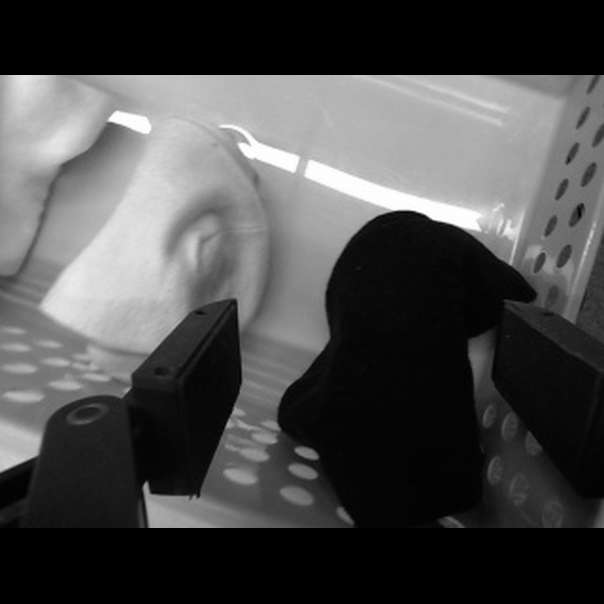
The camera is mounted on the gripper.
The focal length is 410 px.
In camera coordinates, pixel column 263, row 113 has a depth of 18.3 cm.
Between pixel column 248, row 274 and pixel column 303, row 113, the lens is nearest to pixel column 248, row 274.
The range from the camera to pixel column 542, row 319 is 8.2 cm.
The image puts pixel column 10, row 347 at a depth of 14.7 cm.
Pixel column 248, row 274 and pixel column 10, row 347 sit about 8.4 cm from each other.
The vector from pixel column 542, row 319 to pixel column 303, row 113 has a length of 14.1 cm.
